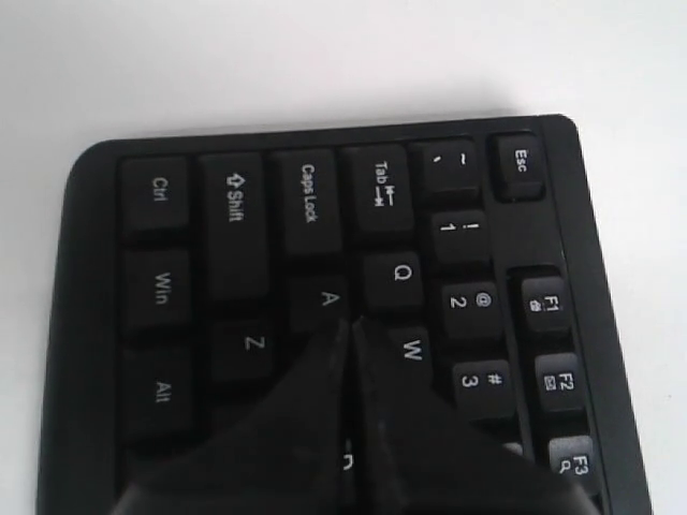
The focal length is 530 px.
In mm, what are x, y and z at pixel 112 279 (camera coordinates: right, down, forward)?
(-57, 11, 131)

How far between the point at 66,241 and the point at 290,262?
57mm

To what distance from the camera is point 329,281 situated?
131mm

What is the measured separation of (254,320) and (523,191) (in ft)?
0.255

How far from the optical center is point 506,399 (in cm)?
12.8

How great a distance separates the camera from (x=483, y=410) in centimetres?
12.7

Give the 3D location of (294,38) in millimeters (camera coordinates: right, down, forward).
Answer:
(-15, -61, 164)

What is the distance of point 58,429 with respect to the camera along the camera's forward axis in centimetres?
12.4

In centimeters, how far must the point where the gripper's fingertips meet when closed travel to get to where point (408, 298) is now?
2.6

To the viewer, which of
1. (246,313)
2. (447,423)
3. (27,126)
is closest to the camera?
(447,423)

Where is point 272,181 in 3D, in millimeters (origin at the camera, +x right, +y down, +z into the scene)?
(-18, -14, 136)

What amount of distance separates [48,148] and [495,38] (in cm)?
13.9

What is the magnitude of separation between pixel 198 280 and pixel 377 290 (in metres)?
0.044

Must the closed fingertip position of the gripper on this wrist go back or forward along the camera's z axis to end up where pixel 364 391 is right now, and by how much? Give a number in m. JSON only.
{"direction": "back", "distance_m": 0.036}

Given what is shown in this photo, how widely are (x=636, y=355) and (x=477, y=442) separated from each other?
0.114m

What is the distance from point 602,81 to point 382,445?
0.505 feet

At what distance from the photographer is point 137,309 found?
12.7cm

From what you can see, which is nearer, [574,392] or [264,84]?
[574,392]

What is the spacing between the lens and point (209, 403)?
0.124 m

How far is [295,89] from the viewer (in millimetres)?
161

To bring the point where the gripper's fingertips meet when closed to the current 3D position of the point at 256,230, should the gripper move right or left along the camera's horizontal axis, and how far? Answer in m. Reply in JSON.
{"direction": "left", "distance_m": 0.023}

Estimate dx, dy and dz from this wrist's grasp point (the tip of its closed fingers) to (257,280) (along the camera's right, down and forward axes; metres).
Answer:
(-0.023, -0.023, 0.009)

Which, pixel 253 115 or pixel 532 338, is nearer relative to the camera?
pixel 532 338

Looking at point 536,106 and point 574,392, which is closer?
point 574,392

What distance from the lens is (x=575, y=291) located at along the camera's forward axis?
0.138 meters

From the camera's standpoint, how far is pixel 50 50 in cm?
15.5

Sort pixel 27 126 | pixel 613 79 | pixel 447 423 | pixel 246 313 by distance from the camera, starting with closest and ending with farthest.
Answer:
pixel 447 423 → pixel 246 313 → pixel 27 126 → pixel 613 79
